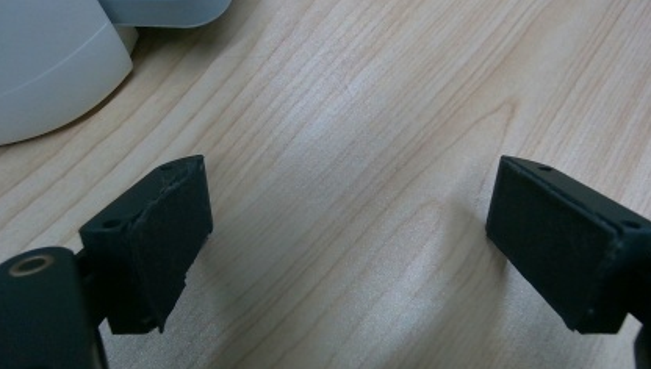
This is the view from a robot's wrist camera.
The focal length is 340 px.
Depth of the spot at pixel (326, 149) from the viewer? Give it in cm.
Around 11.1 centimeters
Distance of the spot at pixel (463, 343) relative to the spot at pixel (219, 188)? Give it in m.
Around 0.082 meters
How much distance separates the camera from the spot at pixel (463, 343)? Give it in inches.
Around 3.5 inches
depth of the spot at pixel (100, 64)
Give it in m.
Around 0.105 meters
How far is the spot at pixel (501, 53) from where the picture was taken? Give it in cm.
Around 12.9 centimeters
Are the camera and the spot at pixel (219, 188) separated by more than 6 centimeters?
Yep
